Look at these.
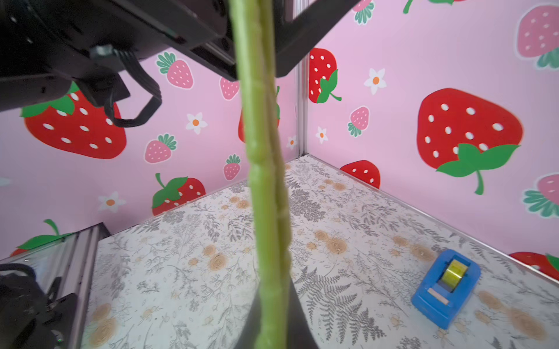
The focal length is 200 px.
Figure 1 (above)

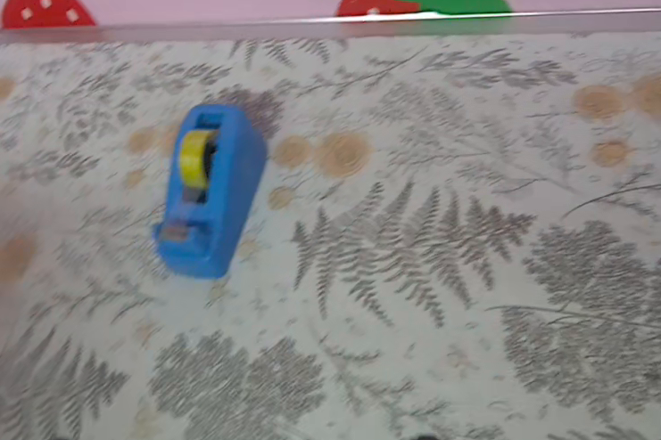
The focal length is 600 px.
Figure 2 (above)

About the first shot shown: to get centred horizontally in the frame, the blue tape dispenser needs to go left.
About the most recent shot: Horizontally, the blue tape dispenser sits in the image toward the left.
